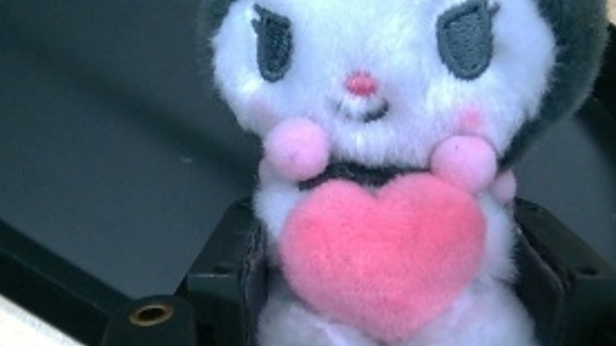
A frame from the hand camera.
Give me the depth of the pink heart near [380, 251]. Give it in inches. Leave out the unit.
2.4
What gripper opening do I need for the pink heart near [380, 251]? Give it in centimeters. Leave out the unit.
2.4
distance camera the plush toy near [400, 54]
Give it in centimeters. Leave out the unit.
6.6
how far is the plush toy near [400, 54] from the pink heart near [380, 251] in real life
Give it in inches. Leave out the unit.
1.1
